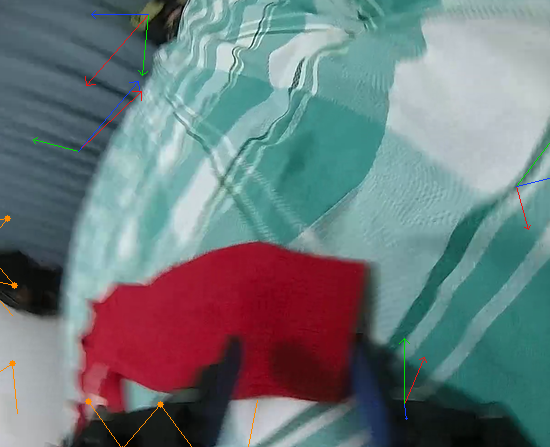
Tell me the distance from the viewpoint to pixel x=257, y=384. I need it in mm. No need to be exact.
The depth is 115 mm.
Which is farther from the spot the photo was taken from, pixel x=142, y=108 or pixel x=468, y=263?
Pixel x=142, y=108 is the more distant one.
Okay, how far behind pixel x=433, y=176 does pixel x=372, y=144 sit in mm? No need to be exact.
Pixel x=372, y=144 is 32 mm farther back.
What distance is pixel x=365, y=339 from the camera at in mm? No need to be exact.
Roughly 96 mm from the viewpoint.
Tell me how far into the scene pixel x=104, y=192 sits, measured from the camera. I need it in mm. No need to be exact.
I'd estimate 845 mm.
